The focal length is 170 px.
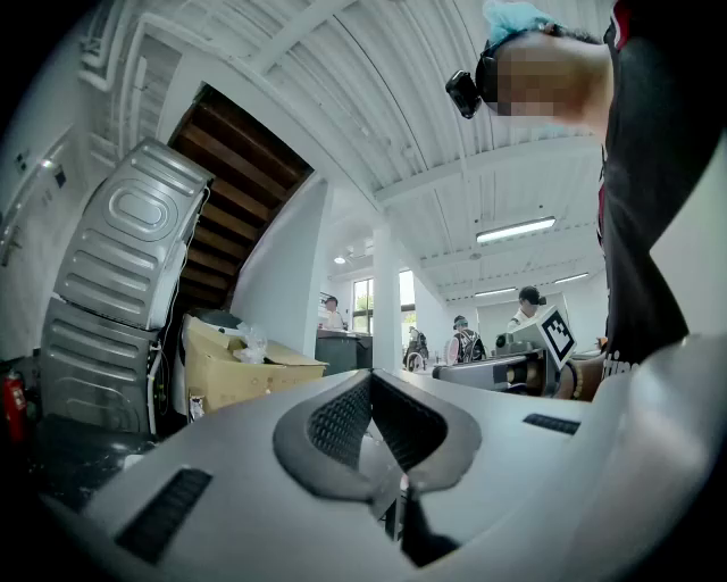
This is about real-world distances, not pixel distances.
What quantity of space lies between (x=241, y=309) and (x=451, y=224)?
310.7cm

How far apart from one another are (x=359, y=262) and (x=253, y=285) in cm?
215.2

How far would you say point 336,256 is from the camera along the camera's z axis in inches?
135.69

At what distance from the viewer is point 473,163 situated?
1.287 m

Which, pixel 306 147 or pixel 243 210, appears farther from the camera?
pixel 243 210

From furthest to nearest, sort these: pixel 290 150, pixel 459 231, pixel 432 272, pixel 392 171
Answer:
pixel 432 272
pixel 459 231
pixel 392 171
pixel 290 150

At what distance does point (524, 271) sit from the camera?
11.609ft

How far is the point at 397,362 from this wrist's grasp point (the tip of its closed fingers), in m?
1.632

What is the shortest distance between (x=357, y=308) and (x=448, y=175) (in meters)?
3.150

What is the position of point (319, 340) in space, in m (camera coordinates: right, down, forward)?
(-0.352, 0.406, 1.283)

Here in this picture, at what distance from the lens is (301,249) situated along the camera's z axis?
4.447 feet

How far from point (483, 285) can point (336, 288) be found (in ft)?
12.755

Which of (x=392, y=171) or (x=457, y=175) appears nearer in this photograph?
(x=457, y=175)

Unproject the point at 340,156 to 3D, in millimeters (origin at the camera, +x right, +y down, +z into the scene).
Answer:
(-221, -1185, 1305)

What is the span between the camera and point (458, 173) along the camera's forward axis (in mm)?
1381

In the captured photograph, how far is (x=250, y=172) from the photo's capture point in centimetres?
121.6

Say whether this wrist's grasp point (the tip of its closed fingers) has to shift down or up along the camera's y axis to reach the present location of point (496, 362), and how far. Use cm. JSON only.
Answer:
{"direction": "down", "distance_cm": 2.7}

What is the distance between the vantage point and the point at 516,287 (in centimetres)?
376.9

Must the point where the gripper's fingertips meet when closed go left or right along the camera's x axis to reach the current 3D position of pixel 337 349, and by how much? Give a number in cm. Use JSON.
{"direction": "left", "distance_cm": 24.0}

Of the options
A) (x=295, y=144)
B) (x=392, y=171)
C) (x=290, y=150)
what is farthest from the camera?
(x=392, y=171)

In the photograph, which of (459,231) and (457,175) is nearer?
(457,175)

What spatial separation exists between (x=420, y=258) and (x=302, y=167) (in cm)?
268.6

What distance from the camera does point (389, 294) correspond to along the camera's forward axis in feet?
5.858

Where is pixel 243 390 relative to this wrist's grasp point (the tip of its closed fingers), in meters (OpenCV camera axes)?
(-0.446, 0.316, 0.380)

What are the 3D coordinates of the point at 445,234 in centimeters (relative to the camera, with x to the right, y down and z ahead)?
(131.7, -87.9, 257.7)

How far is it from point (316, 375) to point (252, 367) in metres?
0.314

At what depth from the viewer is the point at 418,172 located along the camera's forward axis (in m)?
1.618
